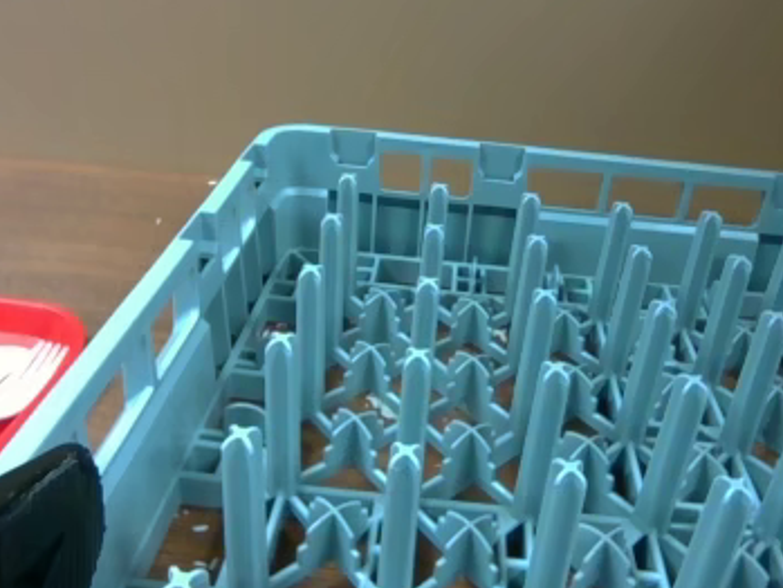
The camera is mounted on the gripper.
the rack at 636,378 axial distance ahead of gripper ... 22.5 cm
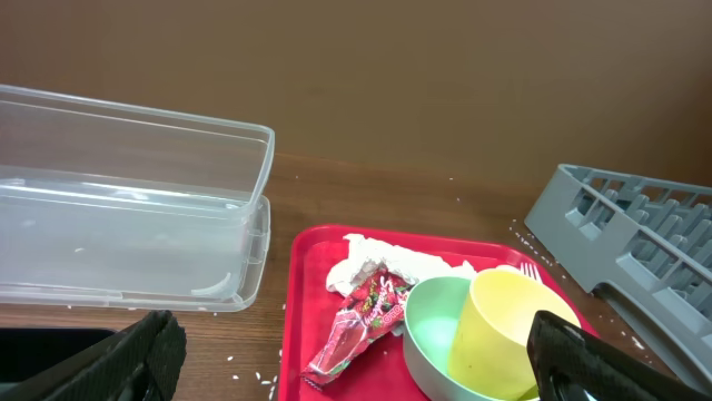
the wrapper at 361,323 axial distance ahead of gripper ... 15.7 cm
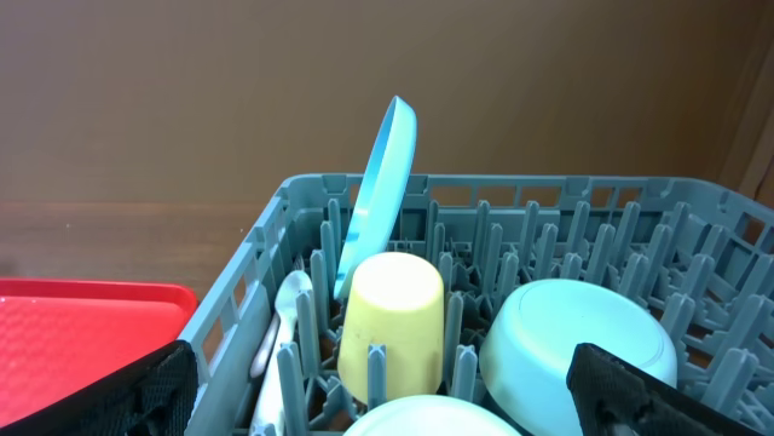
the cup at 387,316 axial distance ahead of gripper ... 10.9 cm
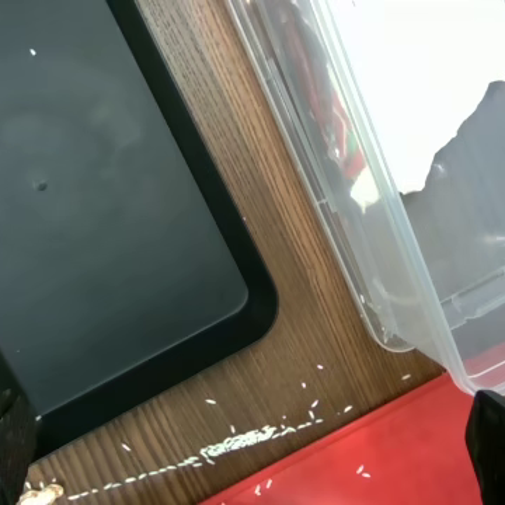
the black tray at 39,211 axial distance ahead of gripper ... 18.2 cm
